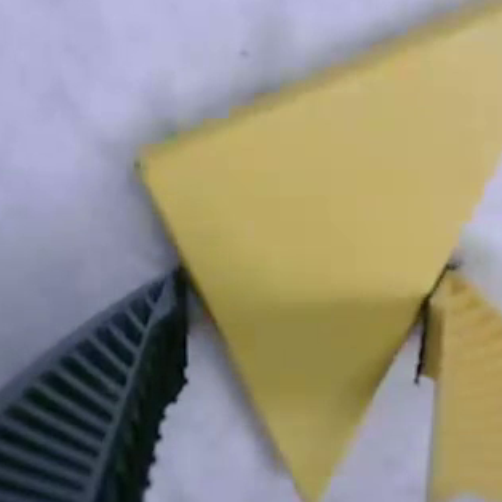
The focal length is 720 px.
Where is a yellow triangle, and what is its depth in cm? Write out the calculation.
Location: (315, 208)
Edges: (226, 118), (454, 240)
Apparent size = sqrt((454 - 226)^2 + (240 - 118)^2) = 259 px
True size: about 3.9 cm
Depth = focal length * true size / apparent size = 720 * 3.9 / 259 = 10.8 cm
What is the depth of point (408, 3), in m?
0.10
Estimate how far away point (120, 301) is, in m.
0.11
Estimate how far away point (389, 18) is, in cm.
10.5
